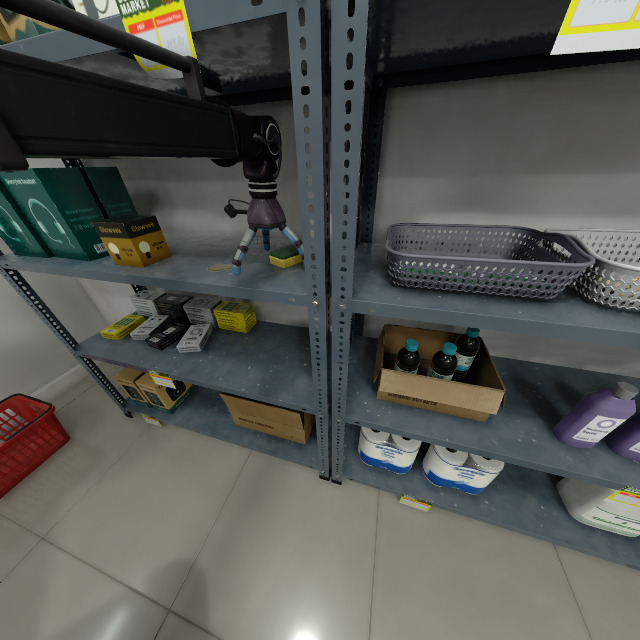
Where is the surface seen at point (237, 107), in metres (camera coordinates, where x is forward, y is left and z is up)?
(0.693, 0.253, 0.652)

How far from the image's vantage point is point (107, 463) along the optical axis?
1.066m

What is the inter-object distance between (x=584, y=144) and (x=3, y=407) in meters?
2.386

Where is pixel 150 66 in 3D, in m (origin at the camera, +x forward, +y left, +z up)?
(0.337, 0.253, 0.378)

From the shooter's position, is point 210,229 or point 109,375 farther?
point 109,375

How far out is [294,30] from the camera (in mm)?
270

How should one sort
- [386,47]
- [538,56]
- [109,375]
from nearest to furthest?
[386,47], [538,56], [109,375]

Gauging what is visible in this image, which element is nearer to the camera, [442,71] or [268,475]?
[442,71]

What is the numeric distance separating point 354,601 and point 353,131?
3.968 feet

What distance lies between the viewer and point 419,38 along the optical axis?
1.288 ft

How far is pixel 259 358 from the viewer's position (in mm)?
902

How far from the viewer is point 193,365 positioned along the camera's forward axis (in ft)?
2.891

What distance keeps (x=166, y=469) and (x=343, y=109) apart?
1.419 metres

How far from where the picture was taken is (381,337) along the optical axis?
0.802 metres

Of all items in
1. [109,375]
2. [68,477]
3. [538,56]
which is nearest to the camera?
[538,56]

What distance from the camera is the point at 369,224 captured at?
74.2 cm

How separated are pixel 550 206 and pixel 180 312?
1.419 m

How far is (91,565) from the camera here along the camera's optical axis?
792 mm

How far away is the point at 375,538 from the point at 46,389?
1.937m

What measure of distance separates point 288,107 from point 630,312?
913 millimetres

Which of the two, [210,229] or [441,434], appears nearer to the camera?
[441,434]

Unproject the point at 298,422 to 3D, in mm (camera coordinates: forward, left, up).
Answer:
(910, 87, -413)

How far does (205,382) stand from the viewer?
810 millimetres
